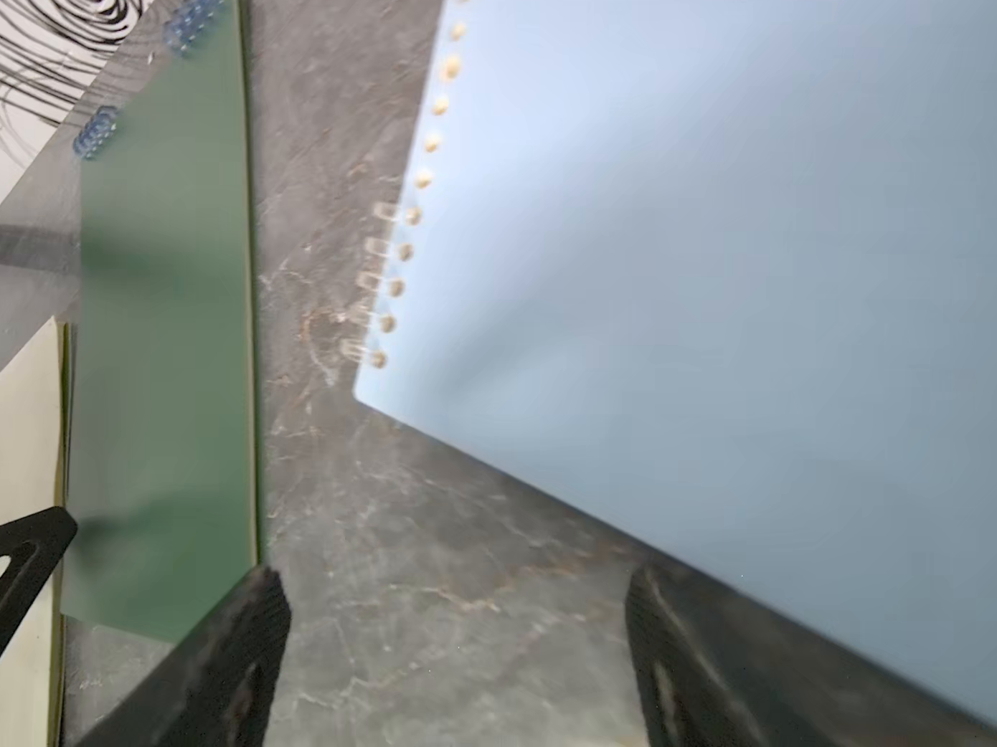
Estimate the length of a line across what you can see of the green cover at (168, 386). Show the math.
True size ≈ 25.7 cm
Opposite edges: (157, 637), (184, 58)
Size in the image = √((184 - 157)² + (637 - 58)²) = 580 px
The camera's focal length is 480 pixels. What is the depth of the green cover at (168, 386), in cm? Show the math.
Depth = focal length × true size / size in the image = 480 × 25.7 / 580 = 21.3 cm
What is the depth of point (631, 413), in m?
0.10
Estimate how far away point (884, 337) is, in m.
0.08
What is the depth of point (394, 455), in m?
0.14
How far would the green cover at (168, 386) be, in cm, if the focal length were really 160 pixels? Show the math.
Depth = focal length × true size / size in the image = 160 × 25.7 / 580 = 7.1 cm
